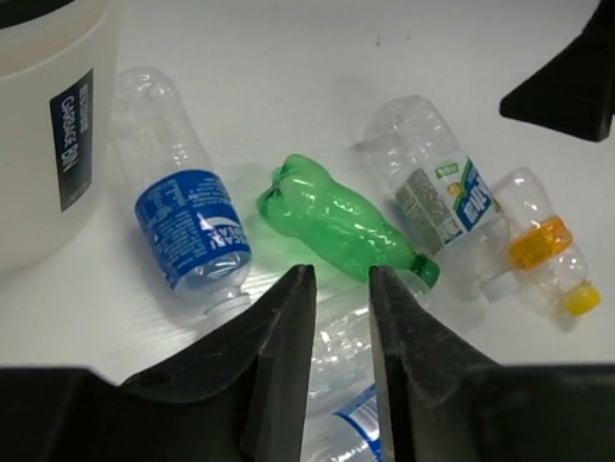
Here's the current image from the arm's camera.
- farther one between point 201,390 and point 269,198: point 269,198
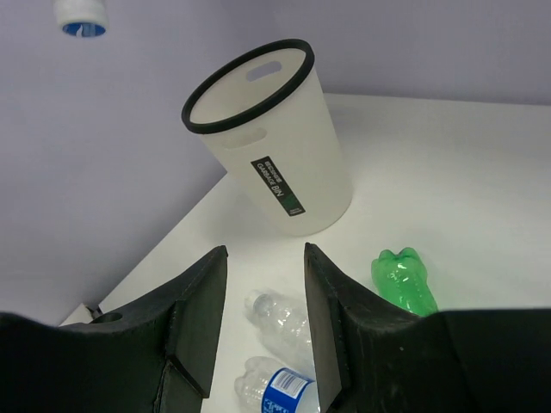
- farther one between point 356,163 and point 167,186: point 167,186
